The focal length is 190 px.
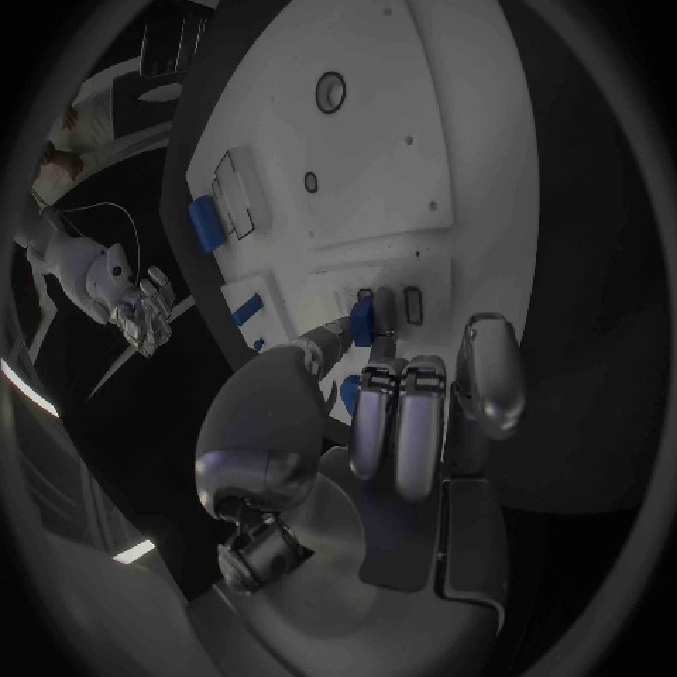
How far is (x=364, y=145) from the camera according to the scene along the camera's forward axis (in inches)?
3.42

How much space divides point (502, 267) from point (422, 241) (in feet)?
0.164

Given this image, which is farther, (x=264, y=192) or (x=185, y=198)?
(x=185, y=198)

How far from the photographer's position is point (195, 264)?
0.374 m

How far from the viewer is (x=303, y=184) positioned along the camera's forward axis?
4.70 inches

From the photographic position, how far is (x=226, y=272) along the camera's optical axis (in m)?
0.275

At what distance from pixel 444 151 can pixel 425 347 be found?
0.361 ft

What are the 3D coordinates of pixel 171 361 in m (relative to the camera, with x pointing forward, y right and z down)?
(1.078, -1.237, 0.130)

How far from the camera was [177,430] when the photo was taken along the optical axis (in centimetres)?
101.4

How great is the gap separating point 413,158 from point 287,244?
0.129m

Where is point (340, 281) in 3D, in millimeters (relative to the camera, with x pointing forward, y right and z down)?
(149, -1, -36)

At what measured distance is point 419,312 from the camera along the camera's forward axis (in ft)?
0.404

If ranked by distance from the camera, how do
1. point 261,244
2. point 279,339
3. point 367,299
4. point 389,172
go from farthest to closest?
point 279,339 > point 261,244 > point 367,299 > point 389,172

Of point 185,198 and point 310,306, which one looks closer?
point 310,306

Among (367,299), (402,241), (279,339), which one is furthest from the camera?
(279,339)

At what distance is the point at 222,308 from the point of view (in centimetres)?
39.1

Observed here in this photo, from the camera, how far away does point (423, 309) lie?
120 millimetres

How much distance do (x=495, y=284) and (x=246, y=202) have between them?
199 mm

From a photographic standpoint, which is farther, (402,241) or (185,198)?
(185,198)

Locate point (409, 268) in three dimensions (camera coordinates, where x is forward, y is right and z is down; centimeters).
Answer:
(11.2, 4.2, -3.5)

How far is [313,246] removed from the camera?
14.5 centimetres

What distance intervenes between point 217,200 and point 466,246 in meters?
0.270

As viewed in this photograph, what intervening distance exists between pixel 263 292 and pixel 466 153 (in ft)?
0.709
